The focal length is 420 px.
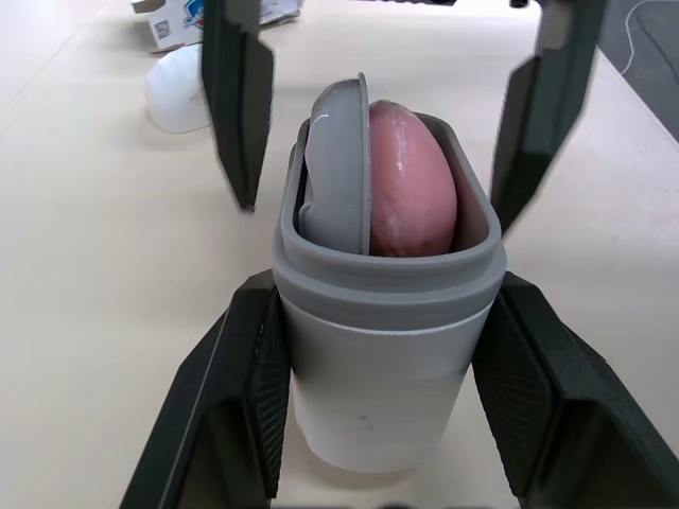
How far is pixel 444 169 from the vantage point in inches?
3.10

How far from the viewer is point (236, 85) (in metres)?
0.101

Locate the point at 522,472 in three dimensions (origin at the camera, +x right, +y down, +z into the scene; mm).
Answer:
(30, 36, 68)

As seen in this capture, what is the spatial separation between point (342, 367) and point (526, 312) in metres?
0.034

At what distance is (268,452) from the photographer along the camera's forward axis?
68 millimetres

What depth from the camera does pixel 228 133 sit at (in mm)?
104

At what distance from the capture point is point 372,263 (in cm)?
6.2

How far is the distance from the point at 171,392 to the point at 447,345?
45 millimetres

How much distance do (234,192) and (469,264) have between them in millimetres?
71

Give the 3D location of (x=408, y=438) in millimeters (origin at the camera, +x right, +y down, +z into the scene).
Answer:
(15, 42, 94)

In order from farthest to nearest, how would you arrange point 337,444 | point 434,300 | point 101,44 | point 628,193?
point 101,44
point 628,193
point 337,444
point 434,300

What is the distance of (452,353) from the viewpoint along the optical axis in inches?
2.93

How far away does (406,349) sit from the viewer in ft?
0.228

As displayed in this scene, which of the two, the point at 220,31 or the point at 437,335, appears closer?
the point at 437,335

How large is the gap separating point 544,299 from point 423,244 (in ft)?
0.077

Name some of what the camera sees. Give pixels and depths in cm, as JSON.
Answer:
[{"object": "grey soap case", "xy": [378, 409], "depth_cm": 8.3}, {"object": "pink soap", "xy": [407, 180], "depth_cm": 7.2}, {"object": "grey insert", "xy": [336, 159], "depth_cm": 7.2}]

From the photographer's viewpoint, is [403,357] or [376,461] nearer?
[403,357]

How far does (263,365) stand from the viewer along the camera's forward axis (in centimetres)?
6.5
